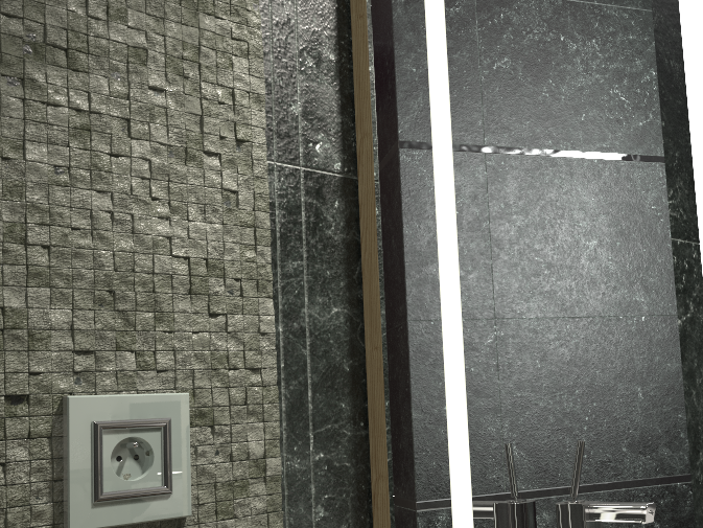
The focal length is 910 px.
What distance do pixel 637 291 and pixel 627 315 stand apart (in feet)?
0.18

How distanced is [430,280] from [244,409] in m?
0.30

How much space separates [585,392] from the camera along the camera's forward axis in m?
1.37

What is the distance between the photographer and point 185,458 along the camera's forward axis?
3.30ft

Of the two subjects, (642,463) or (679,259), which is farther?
(679,259)

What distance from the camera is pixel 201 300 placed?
1061 millimetres

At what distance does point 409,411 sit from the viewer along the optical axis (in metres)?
1.16

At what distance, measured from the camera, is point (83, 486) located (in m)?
0.94

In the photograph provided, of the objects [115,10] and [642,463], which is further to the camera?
[642,463]

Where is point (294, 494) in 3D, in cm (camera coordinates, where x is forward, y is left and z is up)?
(109, 7, -27)

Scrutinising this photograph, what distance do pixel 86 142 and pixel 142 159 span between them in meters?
0.06

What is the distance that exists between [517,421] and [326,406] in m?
0.30

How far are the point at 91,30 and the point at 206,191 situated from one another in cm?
20

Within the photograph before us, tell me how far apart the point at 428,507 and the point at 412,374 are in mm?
169

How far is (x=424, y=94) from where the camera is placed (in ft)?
4.14

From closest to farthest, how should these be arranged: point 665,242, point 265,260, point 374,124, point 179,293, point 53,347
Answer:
1. point 53,347
2. point 179,293
3. point 265,260
4. point 374,124
5. point 665,242

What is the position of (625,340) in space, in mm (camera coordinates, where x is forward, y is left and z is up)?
(1459, -447, -125)

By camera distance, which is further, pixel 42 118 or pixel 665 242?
pixel 665 242

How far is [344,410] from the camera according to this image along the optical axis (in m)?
1.15

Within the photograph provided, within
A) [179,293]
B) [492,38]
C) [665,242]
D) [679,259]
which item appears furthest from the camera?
[679,259]

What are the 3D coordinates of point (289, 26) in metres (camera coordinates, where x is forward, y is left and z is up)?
(1.20, 0.07, 0.30)

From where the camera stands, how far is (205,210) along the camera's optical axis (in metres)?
1.09

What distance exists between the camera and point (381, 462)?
44.9 inches
